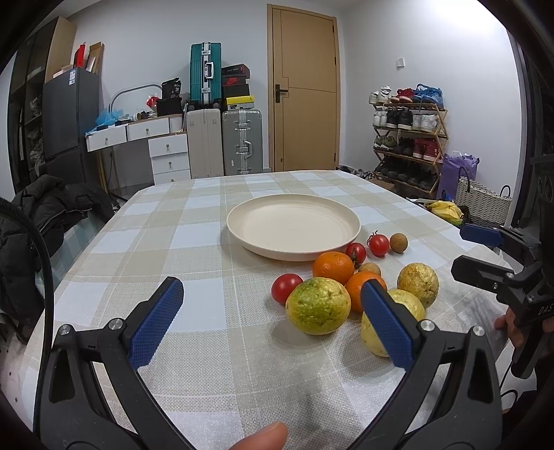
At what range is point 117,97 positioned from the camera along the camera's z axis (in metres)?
1.662

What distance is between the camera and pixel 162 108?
1.751m

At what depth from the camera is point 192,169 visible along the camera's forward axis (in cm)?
193.2

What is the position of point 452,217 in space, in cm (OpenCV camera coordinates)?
(86.3, 0.3, 74.4)

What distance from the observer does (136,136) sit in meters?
1.597

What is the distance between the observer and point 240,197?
1.718 feet

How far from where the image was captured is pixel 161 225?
377mm

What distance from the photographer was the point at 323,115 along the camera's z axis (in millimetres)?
2640

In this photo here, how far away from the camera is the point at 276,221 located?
1.187 ft

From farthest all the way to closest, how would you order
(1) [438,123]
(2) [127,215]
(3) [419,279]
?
(1) [438,123] > (2) [127,215] > (3) [419,279]

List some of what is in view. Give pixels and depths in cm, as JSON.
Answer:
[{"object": "plate", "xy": [294, 230], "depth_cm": 32.9}, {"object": "table", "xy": [194, 346], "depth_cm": 14.7}]

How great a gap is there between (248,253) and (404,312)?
0.230m

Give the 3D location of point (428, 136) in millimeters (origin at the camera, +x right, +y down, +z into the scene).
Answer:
(1347, -693, 1369)

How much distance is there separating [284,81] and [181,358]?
2866 mm

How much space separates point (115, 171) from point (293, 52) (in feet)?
8.836

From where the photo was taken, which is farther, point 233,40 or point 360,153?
point 360,153

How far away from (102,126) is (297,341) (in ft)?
7.851

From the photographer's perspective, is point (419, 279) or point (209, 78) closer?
point (419, 279)
